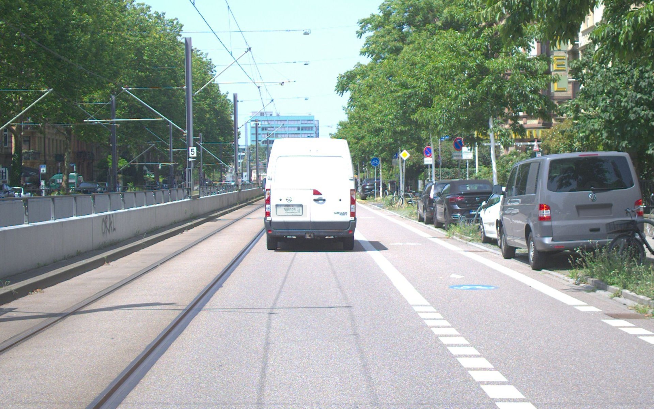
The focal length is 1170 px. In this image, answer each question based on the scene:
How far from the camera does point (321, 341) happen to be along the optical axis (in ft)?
38.3

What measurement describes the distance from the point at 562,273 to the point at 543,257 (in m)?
0.73

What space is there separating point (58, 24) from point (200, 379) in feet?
197

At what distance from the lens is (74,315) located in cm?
1418

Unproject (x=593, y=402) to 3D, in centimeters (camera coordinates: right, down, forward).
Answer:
(193, 144, 842)

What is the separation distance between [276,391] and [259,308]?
19.1 feet

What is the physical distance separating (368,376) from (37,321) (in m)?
5.26

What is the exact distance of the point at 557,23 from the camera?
49.7 ft

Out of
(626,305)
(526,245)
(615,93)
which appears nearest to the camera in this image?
(626,305)

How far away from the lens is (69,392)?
8737 millimetres

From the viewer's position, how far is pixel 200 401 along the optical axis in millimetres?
8437

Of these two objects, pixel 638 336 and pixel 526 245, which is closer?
pixel 638 336

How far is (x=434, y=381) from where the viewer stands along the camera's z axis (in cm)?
925

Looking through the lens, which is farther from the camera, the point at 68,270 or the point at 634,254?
the point at 68,270

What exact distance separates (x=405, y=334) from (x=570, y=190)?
8.16m

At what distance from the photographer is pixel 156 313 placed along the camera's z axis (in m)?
13.9

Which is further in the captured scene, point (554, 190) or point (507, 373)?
point (554, 190)

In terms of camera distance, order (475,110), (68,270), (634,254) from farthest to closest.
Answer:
(475,110) → (68,270) → (634,254)

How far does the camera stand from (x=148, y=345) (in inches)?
442

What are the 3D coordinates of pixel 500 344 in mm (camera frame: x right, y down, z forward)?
(1736, 1411, 11510)

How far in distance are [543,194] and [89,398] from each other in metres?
13.0

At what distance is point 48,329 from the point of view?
1255 centimetres

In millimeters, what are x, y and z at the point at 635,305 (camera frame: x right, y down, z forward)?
(3966, 1333, 14882)
